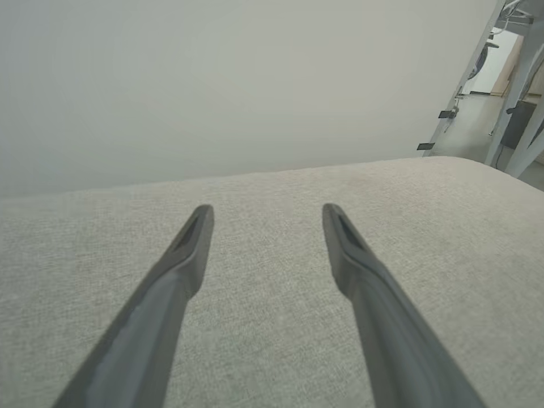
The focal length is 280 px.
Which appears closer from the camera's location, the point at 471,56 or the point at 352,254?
the point at 352,254

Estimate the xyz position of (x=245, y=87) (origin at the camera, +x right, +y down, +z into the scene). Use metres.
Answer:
(-0.048, -0.211, 0.490)

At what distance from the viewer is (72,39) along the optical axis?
34.8 cm

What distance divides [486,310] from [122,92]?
514 mm

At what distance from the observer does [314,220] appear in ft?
0.902

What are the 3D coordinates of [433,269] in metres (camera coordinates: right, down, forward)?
(0.139, 0.056, 0.244)

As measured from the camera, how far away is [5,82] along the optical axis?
34.3 cm

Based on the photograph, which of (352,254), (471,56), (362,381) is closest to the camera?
(352,254)

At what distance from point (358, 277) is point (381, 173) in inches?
14.33

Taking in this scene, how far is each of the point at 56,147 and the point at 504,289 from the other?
59.9 cm

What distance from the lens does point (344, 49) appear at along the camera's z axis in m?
0.526

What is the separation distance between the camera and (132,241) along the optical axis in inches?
8.34

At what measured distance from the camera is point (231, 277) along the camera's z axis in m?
0.198

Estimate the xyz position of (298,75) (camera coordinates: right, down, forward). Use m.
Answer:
(0.051, -0.245, 0.519)

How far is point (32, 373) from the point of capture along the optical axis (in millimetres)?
127

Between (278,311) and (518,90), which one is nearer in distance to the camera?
(278,311)

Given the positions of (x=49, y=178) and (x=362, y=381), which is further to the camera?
(x=49, y=178)

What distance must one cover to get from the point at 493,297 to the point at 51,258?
0.340 meters

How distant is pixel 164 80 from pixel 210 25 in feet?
0.365

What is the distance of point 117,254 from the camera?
7.80 inches

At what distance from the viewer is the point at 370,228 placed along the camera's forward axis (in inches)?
11.01

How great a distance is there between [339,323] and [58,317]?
0.170 meters

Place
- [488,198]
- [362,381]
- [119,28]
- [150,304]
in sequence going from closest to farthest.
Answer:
[150,304], [362,381], [119,28], [488,198]
